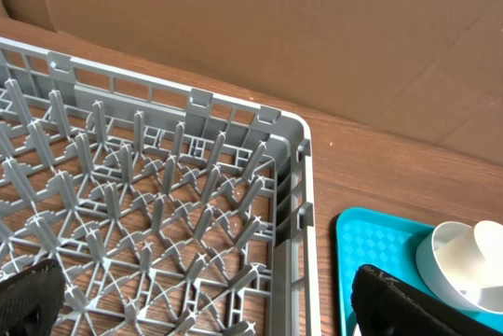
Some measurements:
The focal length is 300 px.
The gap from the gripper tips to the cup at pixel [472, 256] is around 43 cm.
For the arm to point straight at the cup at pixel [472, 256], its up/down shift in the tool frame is 19 cm down.
